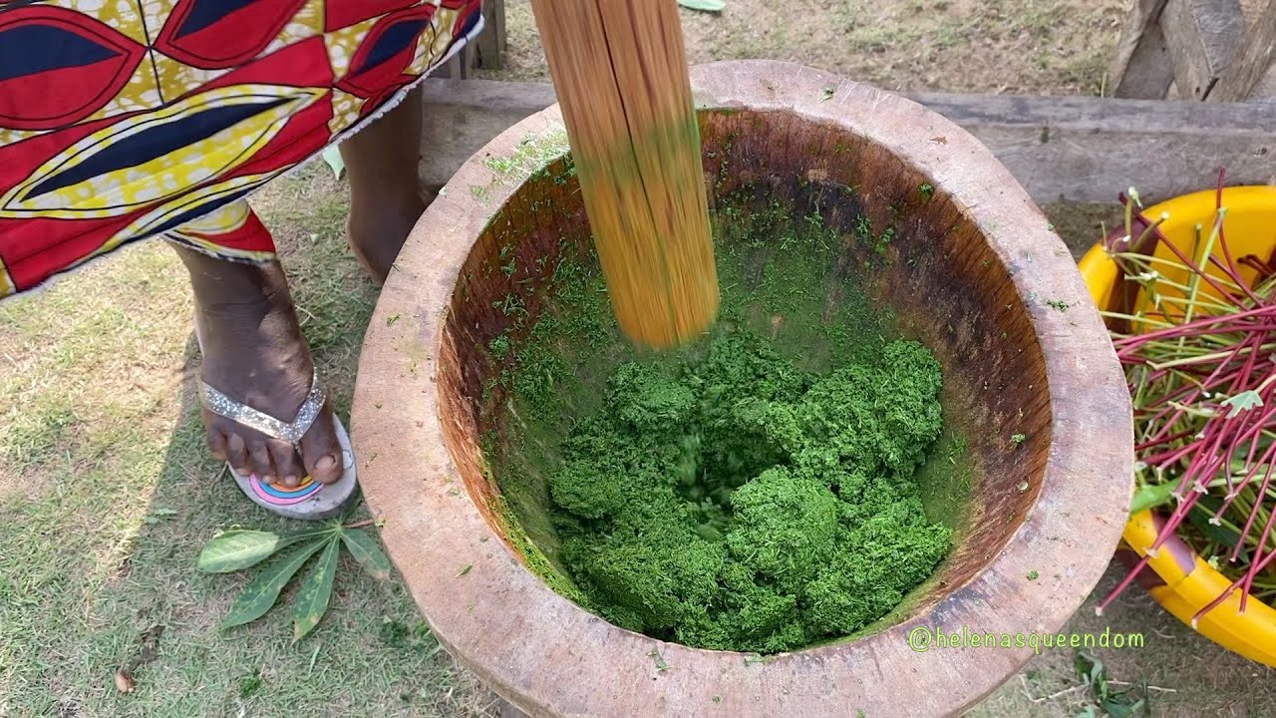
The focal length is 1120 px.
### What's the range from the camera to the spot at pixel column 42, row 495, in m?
0.861

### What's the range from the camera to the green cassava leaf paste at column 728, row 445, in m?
0.660

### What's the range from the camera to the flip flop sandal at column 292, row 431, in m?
0.833

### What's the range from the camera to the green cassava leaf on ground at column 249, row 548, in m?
0.809

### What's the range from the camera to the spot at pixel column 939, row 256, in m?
0.616

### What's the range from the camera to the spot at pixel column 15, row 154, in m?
0.559

